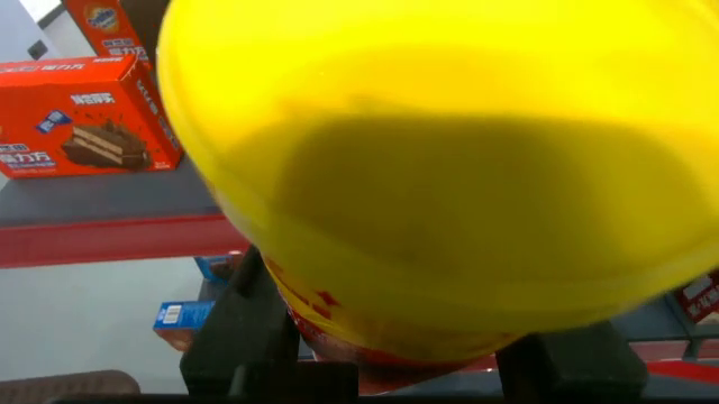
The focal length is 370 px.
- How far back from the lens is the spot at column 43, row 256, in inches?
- The depth is 13.1 in.
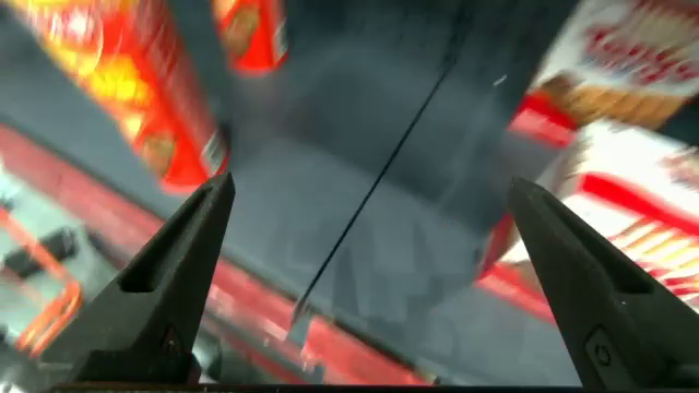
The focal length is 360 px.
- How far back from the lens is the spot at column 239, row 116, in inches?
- The depth is 14.7 in.
